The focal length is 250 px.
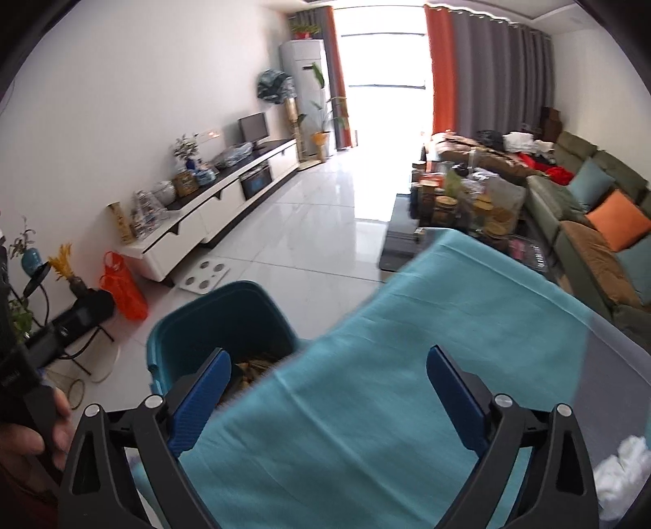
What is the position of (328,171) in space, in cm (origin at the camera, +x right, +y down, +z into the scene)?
(1.2, -129.7, 270.9)

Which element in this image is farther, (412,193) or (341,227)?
(341,227)

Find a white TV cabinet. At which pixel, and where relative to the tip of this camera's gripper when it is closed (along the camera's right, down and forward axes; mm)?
(228, 204), offset (-784, -661, 1672)

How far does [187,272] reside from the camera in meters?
1.556

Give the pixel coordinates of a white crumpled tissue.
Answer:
[623, 468]

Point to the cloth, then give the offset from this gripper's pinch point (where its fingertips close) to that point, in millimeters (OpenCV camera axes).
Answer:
[387,387], offset (46, 46, 53)

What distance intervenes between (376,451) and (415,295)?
6.16 inches

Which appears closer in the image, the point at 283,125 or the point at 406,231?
the point at 406,231

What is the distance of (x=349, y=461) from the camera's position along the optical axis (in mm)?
142

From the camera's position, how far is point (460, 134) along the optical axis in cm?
257.8

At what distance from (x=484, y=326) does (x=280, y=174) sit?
2591mm

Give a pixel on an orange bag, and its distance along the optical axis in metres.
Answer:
(122, 285), 1.083 metres

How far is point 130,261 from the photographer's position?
1248 millimetres

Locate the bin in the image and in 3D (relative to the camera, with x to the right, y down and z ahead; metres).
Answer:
(191,326), at (-0.213, 0.068, 0.349)

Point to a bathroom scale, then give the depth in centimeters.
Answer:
(206, 275), 151.3 centimeters

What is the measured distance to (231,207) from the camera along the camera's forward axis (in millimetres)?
1844

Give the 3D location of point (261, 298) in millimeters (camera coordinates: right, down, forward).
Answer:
(-95, 22, 349)

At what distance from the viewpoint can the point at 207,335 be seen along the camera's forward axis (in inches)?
14.62

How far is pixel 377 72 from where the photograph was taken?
2581 millimetres

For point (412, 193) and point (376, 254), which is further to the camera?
point (376, 254)

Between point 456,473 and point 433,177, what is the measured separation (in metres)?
1.240

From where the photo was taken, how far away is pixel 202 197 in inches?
60.35

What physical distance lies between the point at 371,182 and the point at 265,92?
169.8 centimetres
